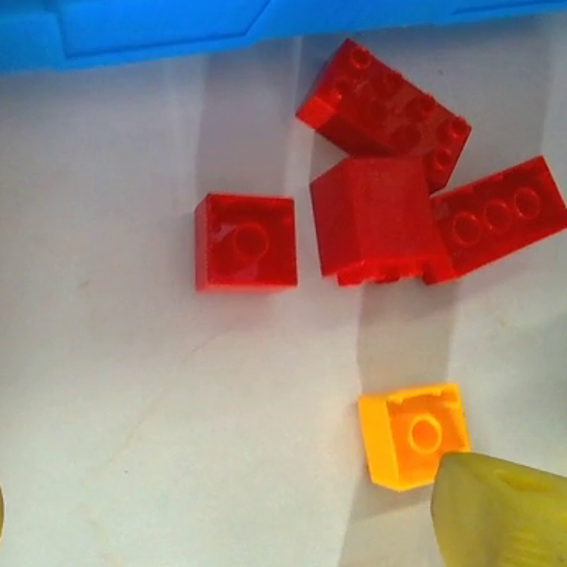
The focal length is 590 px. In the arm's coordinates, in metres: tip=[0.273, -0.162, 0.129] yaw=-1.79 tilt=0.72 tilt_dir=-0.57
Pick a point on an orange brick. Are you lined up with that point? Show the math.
Orange brick: pixel (414, 424)
Where the gripper would land if it went straight down: (123, 439)
Gap right in the picture ~ 0.098 m
Gap up in the picture ~ 0.003 m
Picture right, in the arm's axes = (cos(yaw), sin(yaw)) = (cos(-1.79), sin(-1.79)) = (-0.217, -0.976)
Picture up, in the arm's axes = (-sin(yaw), cos(yaw)) = (0.976, -0.217)
Move = gap right * picture right + gap up * picture up = 0.098 * (-0.217, -0.976) + 0.003 * (0.976, -0.217) = (-0.018, -0.096) m
Target = tip + move = (0.273, -0.162) + (-0.018, -0.096) = (0.255, -0.258) m
Distance to move = sqrt((-0.018)**2 + (-0.096)**2) = 0.098 m
Lined up (within 0.02 m)? 0.098 >= 0.02, so no
